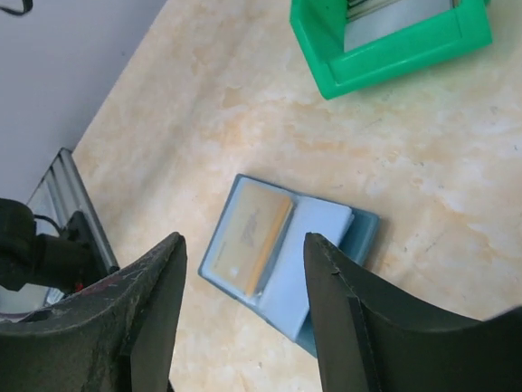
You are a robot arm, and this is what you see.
- gripper lateral delta to the green bin at x=455, y=32 (millimetres): right by 130
- forward distance from fingertips along the approach axis to the green bin at x=455, y=32 (millimetres): 153
